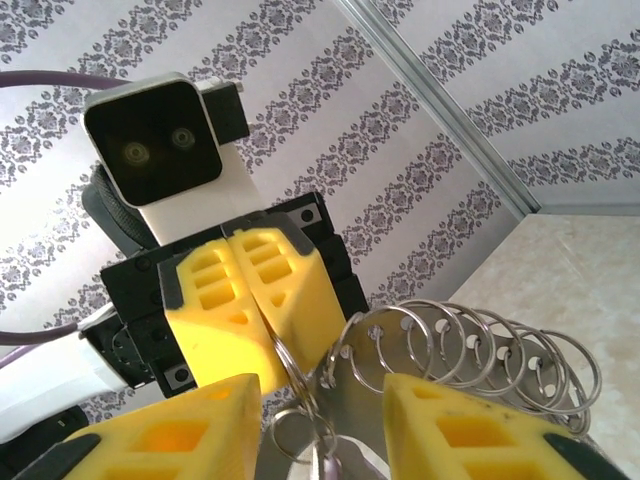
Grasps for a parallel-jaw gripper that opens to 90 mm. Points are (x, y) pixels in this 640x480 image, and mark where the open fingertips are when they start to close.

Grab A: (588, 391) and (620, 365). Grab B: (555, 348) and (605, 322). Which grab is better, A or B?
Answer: A

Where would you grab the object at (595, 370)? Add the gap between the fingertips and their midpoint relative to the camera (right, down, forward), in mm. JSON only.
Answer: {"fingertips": [[584, 379], [616, 362]], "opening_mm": 29, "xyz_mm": [244, 111, 340]}

